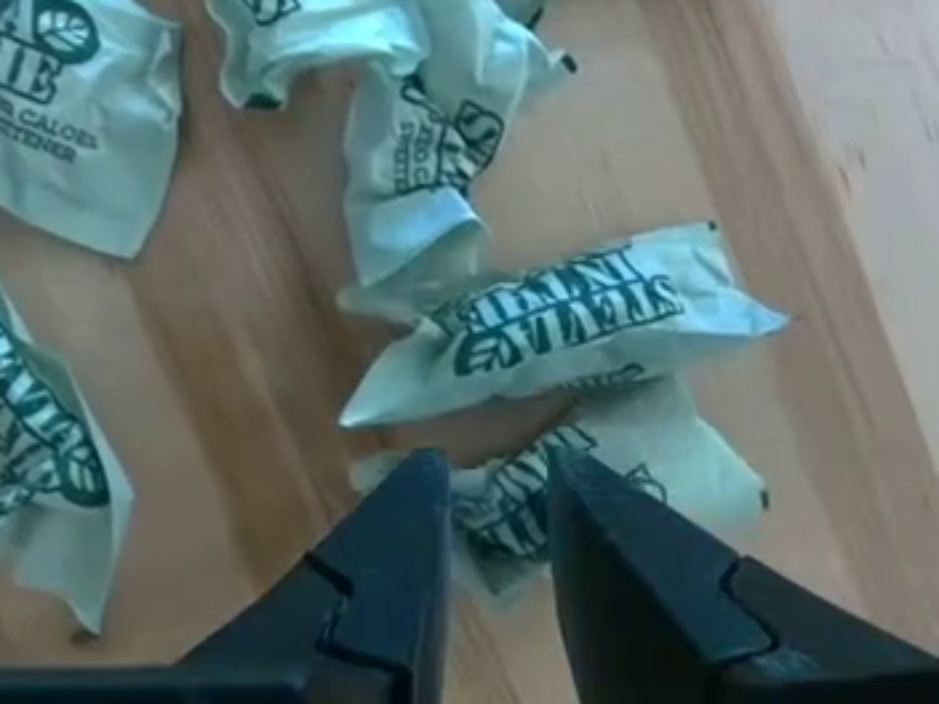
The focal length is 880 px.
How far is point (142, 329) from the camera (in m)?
0.11
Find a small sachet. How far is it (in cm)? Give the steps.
Location: (604, 321)
Opposite edges: (358, 387), (736, 281)
Apparent size = sqrt((736 - 358)^2 + (387 - 281)^2) = 393 px
True size ≈ 5.3 cm
Distance from the camera = focal length * true size / apparent size = 880 * 5.3 / 393 = 11.9 cm
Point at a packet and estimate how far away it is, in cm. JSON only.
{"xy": [17, 70], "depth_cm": 10.5}
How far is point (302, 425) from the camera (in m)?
0.12
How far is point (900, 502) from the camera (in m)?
0.13
